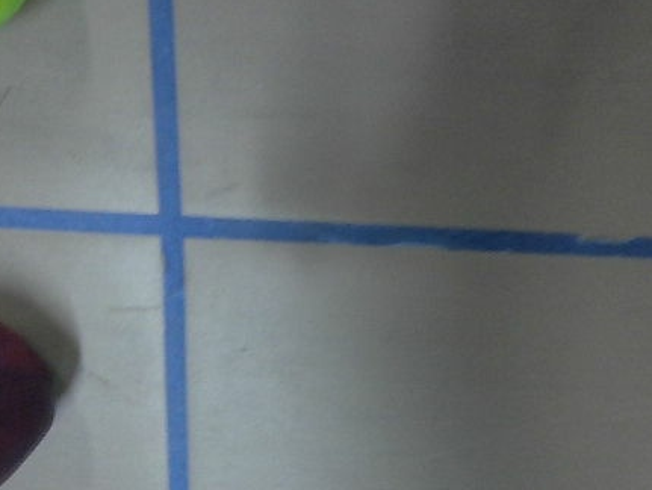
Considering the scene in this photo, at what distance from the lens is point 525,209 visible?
1.014ft

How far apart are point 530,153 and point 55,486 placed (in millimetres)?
273

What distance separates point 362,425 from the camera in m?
0.330

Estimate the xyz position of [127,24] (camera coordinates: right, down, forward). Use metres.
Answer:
(-0.082, -0.091, 0.290)

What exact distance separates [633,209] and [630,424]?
102 millimetres

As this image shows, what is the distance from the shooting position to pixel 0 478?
278 mm

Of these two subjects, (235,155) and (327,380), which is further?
(327,380)

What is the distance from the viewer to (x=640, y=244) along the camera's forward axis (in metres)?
0.313

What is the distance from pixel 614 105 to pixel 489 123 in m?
0.051

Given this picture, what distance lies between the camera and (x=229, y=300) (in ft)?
1.035

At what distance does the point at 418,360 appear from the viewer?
323 millimetres

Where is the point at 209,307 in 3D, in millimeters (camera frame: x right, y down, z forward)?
(-53, 29, 316)

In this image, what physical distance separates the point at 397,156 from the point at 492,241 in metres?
0.056

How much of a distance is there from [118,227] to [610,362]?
23.0 cm

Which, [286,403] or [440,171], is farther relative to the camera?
[286,403]

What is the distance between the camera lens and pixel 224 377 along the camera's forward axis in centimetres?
32.4

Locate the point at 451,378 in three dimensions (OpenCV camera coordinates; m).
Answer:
(0.058, 0.062, 0.325)

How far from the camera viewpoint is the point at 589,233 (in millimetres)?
312

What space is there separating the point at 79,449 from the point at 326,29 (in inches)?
8.89

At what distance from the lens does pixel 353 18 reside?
29.2 centimetres

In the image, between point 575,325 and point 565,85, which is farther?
point 575,325
